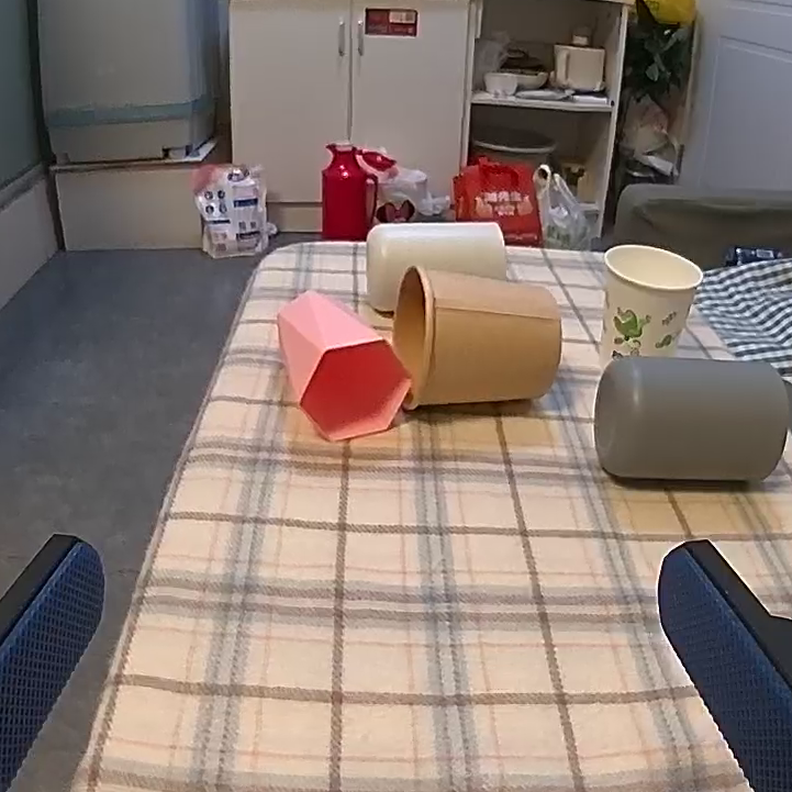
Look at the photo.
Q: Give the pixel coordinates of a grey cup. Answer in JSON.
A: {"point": [692, 420]}
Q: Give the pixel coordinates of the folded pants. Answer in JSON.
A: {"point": null}
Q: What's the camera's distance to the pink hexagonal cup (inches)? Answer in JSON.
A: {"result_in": 14.9}
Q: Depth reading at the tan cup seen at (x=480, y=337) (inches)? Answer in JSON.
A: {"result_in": 15.3}
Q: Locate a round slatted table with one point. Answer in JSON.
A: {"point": null}
